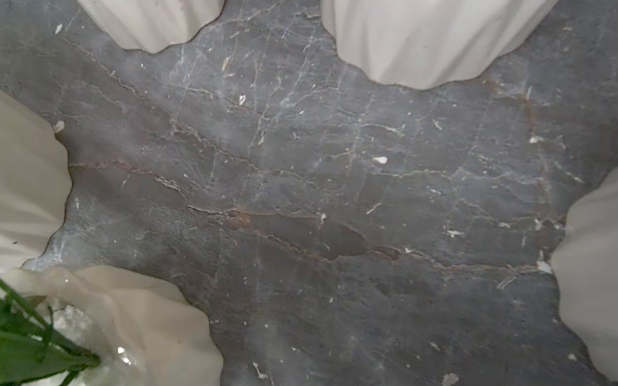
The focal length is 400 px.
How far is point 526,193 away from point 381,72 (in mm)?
74

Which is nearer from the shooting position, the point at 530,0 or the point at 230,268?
the point at 530,0

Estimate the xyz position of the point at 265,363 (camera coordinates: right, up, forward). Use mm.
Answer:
(-20, -71, 173)

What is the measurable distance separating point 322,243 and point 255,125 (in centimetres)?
6.3

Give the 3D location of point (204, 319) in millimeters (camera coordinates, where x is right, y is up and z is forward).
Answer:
(-48, -54, 173)

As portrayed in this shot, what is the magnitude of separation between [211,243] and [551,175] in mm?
141

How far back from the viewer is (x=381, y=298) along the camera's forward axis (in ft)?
0.59

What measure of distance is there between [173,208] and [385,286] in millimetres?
103

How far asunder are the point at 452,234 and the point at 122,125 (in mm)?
166

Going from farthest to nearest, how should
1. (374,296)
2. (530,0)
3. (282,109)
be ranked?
1. (282,109)
2. (374,296)
3. (530,0)

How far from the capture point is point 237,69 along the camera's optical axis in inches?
8.16

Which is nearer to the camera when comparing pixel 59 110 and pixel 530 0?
pixel 530 0

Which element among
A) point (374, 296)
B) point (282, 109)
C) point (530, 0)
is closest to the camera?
point (530, 0)

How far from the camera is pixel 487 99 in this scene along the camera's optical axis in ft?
0.66

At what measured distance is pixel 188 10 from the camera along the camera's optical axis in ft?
0.64

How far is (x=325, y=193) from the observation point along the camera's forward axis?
0.19m

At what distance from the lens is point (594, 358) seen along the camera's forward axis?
0.17m

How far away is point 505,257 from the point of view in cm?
18.4

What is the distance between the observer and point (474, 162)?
193 millimetres

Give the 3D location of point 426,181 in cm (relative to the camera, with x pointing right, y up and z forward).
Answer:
(4.7, 0.3, 19.2)

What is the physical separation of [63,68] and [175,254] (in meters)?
0.13

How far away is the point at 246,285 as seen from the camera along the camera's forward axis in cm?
18.1
